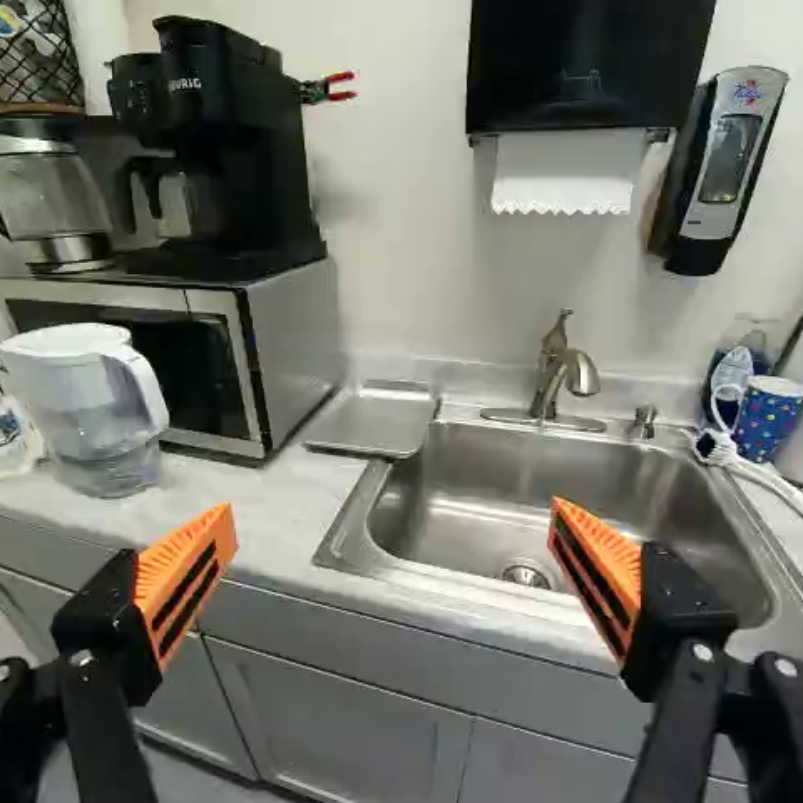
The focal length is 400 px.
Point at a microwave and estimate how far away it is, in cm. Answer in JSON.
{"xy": [245, 355], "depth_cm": 61.1}
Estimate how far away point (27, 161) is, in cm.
61.1
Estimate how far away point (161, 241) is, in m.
0.69
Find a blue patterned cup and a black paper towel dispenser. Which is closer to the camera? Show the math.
Blue patterned cup: at (772, 405), depth ≈ 65.5 cm
Black paper towel dispenser: at (552, 62), depth ≈ 50.4 cm
Compare the depths: 50.4 < 65.5
Closer: black paper towel dispenser
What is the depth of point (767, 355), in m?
0.73
